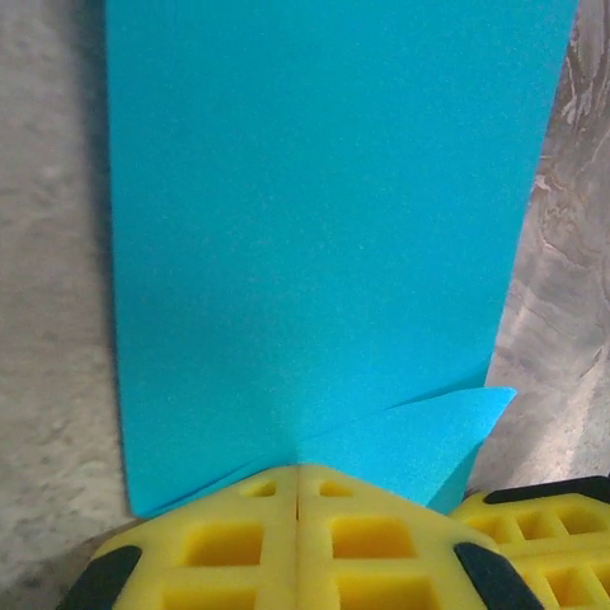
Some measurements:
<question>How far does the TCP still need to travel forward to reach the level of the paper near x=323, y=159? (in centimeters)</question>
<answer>About 1.2cm.</answer>
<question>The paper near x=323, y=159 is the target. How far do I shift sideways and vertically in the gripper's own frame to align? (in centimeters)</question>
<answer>Right by 0.4cm, then up by 5.9cm.</answer>
